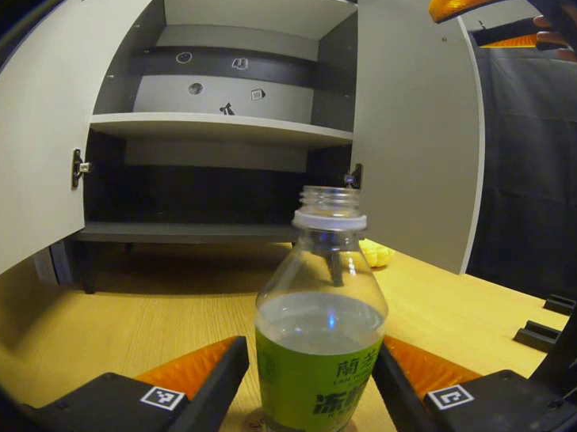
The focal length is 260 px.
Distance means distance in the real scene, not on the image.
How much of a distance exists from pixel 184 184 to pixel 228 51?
44.1 cm

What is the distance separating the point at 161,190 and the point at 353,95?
48.6 centimetres

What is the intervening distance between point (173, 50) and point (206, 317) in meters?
0.736

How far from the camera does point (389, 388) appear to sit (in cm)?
8.7

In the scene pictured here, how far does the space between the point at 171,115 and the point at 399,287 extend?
541mm

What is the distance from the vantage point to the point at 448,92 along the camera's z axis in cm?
22.9

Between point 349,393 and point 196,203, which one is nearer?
point 349,393

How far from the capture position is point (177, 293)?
394 mm

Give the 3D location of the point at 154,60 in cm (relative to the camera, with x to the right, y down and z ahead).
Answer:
(-37.2, -47.7, 49.1)

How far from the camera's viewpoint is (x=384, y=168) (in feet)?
1.156

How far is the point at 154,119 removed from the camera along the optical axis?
0.999 ft

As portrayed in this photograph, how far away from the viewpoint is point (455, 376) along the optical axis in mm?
74

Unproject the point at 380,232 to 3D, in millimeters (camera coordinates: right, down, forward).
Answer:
(136, 27, 359)

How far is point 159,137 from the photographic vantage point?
46.5 centimetres

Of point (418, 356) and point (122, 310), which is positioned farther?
point (122, 310)

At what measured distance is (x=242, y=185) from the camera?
1.983ft

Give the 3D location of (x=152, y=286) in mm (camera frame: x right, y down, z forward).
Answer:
(-256, 146, 408)

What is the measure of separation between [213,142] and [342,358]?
1.845 ft

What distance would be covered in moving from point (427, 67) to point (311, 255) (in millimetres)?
337

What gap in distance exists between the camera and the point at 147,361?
0.213 meters

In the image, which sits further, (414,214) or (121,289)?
(121,289)

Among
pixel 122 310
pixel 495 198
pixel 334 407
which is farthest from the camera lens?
pixel 495 198

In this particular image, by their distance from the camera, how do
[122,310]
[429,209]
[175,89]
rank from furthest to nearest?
[175,89], [122,310], [429,209]
